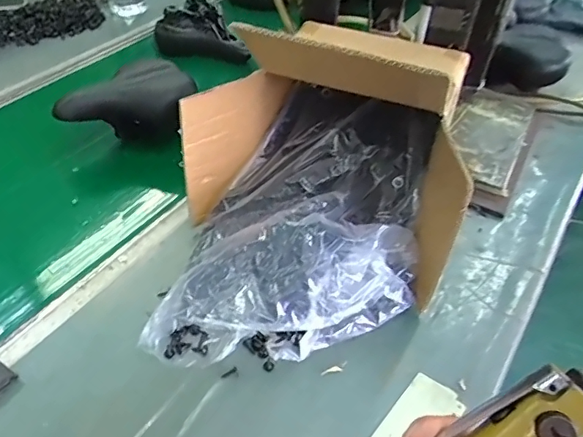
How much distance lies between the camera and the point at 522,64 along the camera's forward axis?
3.884 ft

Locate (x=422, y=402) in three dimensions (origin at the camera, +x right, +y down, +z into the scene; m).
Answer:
(0.155, 0.219, 0.613)

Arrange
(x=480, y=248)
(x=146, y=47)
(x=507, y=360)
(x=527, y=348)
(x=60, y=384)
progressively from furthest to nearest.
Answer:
(x=527, y=348), (x=146, y=47), (x=480, y=248), (x=507, y=360), (x=60, y=384)

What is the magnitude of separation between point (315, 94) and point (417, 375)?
40.8 cm

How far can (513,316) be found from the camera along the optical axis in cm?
71.4

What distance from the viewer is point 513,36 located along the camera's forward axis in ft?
3.940

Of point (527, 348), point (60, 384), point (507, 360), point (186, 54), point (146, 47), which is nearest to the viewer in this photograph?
point (60, 384)

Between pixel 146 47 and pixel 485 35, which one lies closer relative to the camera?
pixel 485 35

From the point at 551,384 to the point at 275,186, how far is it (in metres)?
0.477

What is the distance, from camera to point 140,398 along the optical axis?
23.03 inches

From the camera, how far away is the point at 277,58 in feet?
1.968

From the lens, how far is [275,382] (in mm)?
612

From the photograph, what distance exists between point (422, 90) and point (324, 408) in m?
0.377

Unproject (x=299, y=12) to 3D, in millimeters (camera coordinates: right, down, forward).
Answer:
(12, -333, 834)

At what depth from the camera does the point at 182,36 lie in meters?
1.183

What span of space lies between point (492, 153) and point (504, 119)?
132 mm

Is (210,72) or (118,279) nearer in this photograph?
(118,279)

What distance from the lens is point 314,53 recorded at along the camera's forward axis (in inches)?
21.66

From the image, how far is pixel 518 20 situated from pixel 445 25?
27.02 inches

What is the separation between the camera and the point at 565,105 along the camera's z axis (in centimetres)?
112.2

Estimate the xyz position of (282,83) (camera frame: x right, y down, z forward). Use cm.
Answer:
(-1.4, -19.2, 73.2)

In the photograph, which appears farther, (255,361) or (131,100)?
(131,100)

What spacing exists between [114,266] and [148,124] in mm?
287
